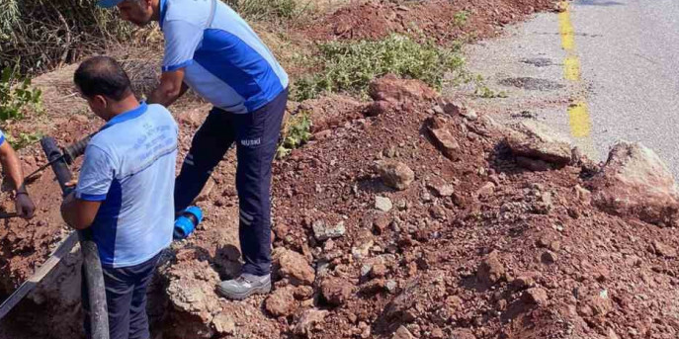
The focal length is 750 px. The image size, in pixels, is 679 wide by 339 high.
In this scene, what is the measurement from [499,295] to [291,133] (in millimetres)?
2245

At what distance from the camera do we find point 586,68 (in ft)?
25.7

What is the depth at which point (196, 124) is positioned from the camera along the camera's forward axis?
18.9ft

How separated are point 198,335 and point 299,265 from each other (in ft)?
2.31

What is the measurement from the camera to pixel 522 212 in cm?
421

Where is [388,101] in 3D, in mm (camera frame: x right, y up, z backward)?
(358, 496, -5479)

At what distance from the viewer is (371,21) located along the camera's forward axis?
876 cm

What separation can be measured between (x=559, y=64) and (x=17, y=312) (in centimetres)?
574

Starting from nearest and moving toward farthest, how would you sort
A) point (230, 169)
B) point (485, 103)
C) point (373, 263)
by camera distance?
point (373, 263), point (230, 169), point (485, 103)

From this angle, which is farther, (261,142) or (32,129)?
(32,129)

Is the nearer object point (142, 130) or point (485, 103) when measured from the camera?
point (142, 130)

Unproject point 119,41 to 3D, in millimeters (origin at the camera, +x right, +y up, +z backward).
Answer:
(-2392, 1395, -8055)

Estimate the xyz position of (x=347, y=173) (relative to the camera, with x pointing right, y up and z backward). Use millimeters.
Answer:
(51, -26, -4913)

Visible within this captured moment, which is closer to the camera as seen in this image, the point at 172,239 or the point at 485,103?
the point at 172,239

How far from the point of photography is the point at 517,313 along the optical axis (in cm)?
357

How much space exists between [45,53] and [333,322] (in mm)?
5436

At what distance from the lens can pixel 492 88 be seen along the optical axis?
7.21 metres

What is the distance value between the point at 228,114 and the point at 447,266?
1428 millimetres

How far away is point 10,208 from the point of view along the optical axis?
5.30 meters

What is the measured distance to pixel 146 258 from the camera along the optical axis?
133 inches

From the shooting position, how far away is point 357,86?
6.80m

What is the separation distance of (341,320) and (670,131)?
11.8 feet

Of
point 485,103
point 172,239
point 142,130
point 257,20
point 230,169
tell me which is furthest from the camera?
point 257,20
